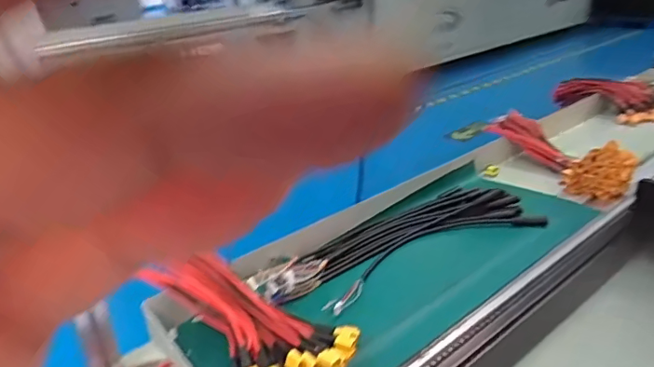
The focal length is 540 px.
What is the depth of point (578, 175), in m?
0.892
